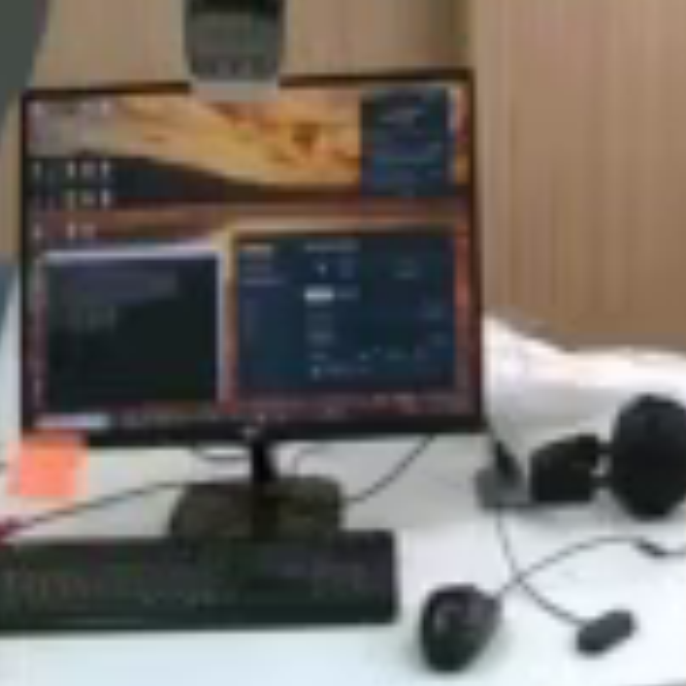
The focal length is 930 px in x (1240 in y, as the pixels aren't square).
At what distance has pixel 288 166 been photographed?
3.483 ft

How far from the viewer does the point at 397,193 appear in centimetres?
105.7

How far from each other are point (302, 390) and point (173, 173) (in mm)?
239

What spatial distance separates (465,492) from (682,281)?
1.68 meters

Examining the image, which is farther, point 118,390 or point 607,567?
point 118,390

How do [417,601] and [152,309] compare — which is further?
[152,309]

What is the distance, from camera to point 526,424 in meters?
1.15

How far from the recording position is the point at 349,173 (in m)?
1.06

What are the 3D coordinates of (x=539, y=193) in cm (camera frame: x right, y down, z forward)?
(54.0, -30.9, 251.9)

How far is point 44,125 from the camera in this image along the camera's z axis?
3.512 feet

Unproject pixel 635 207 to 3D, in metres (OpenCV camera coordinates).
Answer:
(0.815, -0.286, 2.557)

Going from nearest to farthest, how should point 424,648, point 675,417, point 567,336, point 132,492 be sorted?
point 424,648, point 675,417, point 132,492, point 567,336

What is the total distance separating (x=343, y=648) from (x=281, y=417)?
0.901 feet

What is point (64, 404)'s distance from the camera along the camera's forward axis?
1066mm

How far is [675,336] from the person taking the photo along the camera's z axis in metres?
2.61

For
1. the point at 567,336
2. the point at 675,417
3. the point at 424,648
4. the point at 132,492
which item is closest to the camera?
the point at 424,648

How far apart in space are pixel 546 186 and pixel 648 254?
33.3cm

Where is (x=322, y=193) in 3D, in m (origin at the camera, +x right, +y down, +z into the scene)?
(-0.023, -0.129, 1.060)

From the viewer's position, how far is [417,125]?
3.466 feet

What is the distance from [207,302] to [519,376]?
37.7 cm

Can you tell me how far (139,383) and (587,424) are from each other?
54.7cm

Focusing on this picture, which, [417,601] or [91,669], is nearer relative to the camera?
[91,669]

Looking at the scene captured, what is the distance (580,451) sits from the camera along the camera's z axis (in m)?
1.13
